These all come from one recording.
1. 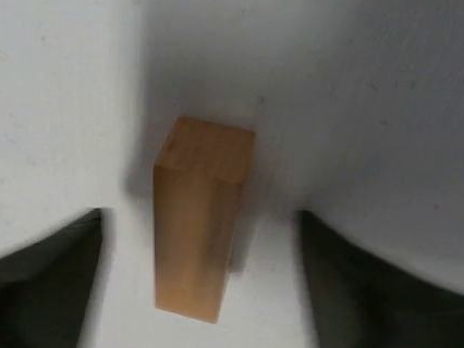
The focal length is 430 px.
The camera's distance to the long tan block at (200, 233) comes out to 5.2 inches.
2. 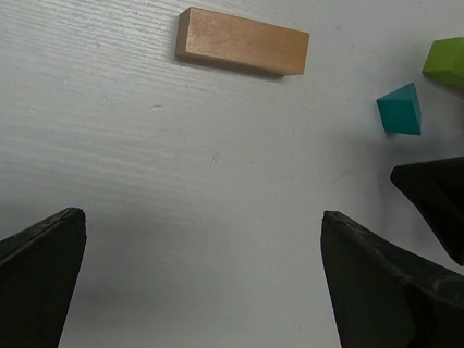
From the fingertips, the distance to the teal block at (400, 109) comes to 8.0 inches.
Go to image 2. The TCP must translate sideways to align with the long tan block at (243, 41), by 0.8 inches to the right.
